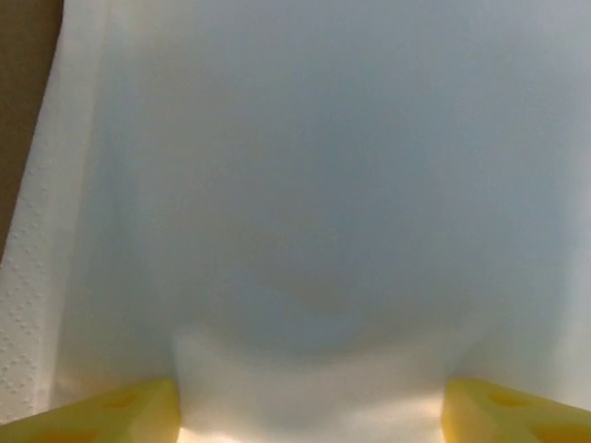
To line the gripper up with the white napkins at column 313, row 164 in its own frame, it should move 1 millimeter to the right and 46 millimeters up.
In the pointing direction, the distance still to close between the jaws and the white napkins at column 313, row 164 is 16 millimeters.
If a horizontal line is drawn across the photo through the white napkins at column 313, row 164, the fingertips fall below it.
